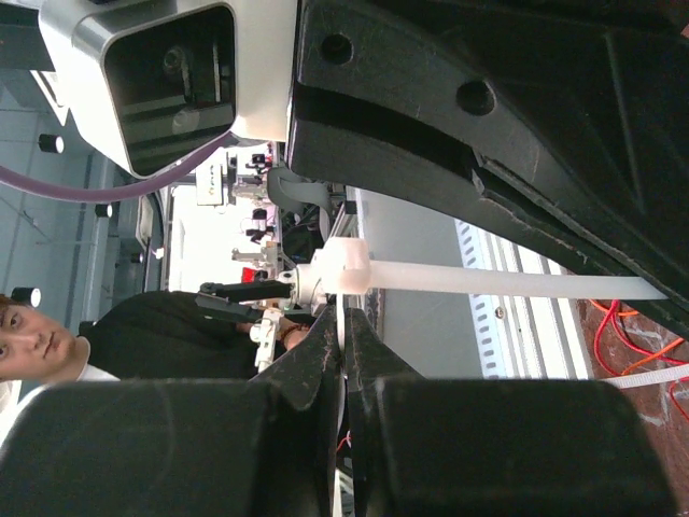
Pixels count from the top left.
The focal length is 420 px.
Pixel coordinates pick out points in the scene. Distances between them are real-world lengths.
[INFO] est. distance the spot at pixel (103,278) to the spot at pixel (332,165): 4.63 m
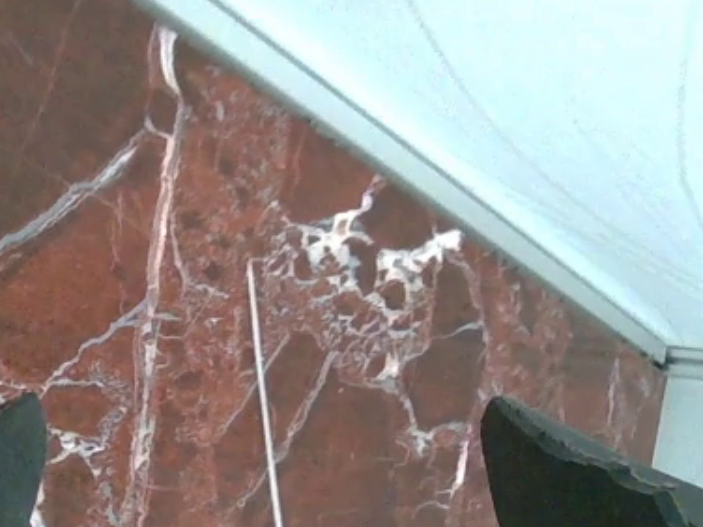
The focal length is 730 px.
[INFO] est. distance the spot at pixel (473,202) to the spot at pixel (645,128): 0.15 m
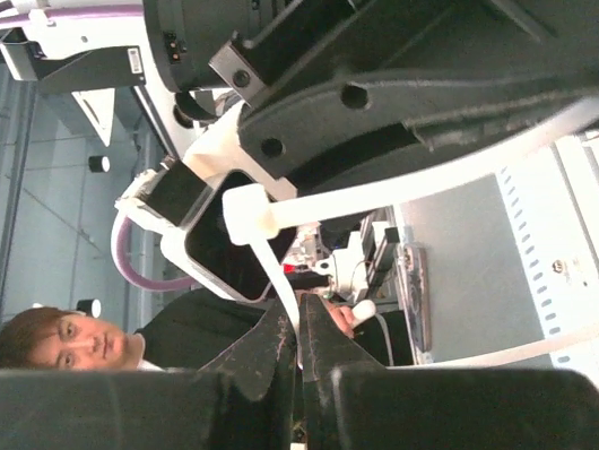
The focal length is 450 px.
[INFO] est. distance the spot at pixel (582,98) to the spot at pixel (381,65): 0.06 m
